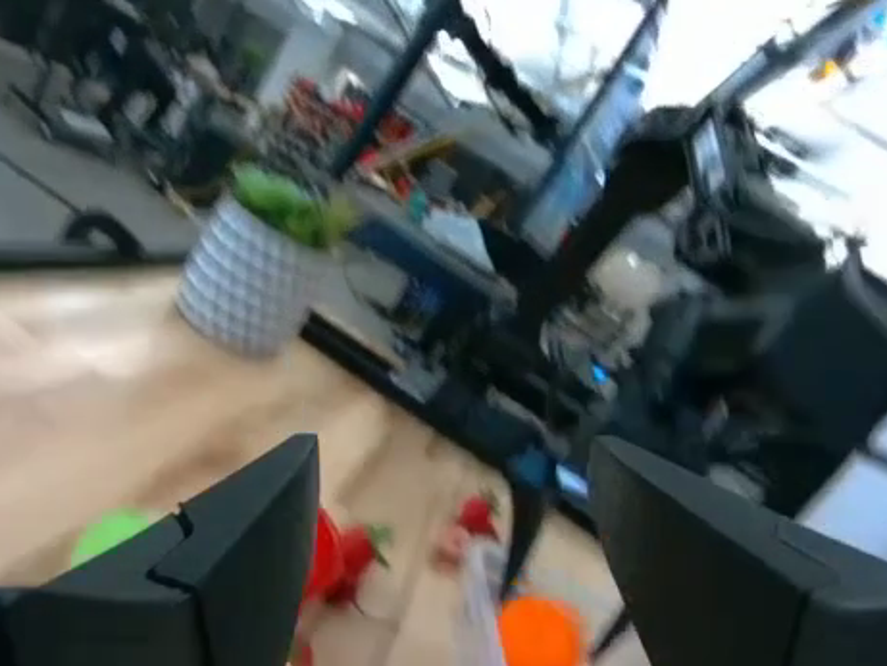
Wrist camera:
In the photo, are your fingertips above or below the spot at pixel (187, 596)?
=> above
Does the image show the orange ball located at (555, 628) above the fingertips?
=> no
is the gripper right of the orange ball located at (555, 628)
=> no
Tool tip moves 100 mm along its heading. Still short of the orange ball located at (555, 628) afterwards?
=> yes
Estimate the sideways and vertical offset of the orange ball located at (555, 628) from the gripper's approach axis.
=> right by 85 mm, down by 235 mm
